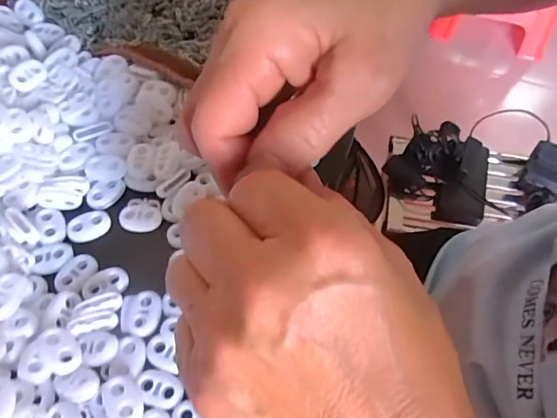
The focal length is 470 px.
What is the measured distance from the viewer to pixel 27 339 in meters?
0.22

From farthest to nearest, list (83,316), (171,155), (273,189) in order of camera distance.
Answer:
(171,155), (83,316), (273,189)

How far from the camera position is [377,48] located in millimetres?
163

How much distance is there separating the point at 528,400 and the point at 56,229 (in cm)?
26.2

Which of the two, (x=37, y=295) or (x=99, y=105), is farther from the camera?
(x=99, y=105)

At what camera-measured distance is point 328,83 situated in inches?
6.50

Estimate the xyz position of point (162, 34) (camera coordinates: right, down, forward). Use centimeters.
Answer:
(-8.1, -12.2, 32.9)

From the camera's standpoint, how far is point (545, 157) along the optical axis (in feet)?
2.48

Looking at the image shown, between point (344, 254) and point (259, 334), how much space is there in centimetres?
3.3

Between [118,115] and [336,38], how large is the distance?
165mm

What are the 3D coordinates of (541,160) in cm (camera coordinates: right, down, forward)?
(42.9, -7.9, 75.7)

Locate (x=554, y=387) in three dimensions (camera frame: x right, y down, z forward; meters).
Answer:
(0.136, 0.088, 0.228)

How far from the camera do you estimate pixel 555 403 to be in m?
0.22

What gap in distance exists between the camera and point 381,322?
0.14 m

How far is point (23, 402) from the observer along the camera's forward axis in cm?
20.2

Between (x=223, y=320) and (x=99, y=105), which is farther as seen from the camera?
(x=99, y=105)

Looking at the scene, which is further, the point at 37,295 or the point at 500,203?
the point at 500,203

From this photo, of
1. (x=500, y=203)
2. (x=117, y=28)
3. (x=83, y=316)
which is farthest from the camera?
(x=500, y=203)

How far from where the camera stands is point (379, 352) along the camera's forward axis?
0.444ft

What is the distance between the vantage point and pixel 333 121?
0.551 feet

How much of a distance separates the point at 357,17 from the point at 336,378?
118mm

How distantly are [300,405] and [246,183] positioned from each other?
0.07 meters

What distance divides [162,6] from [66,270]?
214 mm
